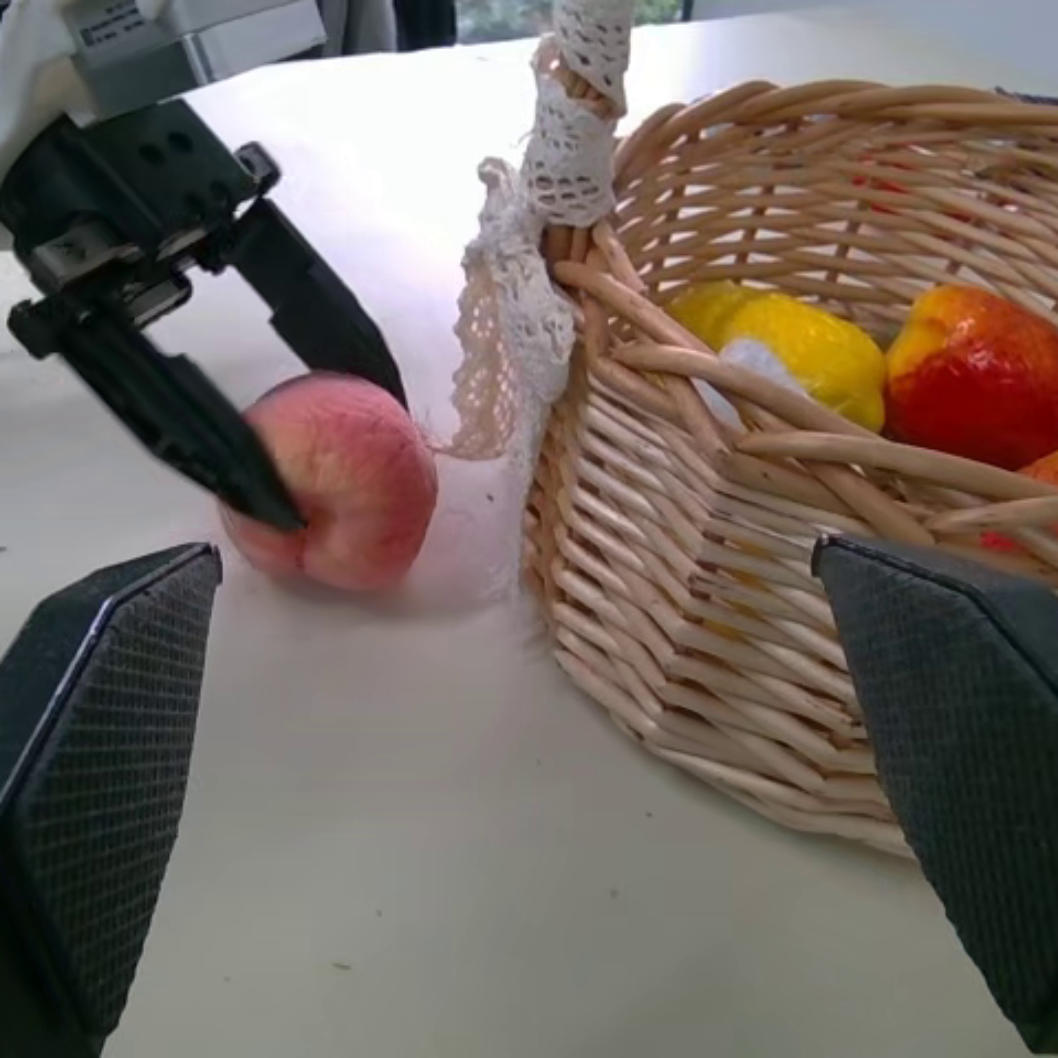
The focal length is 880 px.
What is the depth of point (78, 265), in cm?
19.9
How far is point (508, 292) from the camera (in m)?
0.18
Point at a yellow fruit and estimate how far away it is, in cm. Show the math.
Location: (827, 351)
Endpoints: (737, 309), (882, 388)
Span in pixels = sqrt((882 - 737)^2 + (388 - 309)^2) = 165 px
Actual span: about 4.6 cm
Depth = focal length * actual span / span in pixels = 880 * 4.6 / 165 = 24.5 cm
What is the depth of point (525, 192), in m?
0.18
